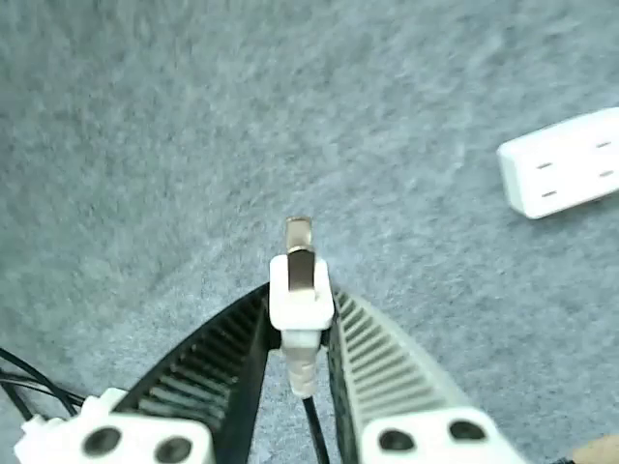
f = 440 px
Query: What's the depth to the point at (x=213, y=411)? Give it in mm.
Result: About 83 mm.
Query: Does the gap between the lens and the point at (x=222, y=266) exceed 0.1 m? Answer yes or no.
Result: Yes.
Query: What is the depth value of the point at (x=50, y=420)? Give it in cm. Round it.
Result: About 26 cm.
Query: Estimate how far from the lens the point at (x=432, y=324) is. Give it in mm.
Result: About 217 mm.
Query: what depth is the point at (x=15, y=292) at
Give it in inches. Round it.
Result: About 9 in.
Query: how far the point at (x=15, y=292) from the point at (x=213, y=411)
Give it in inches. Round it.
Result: About 8 in.
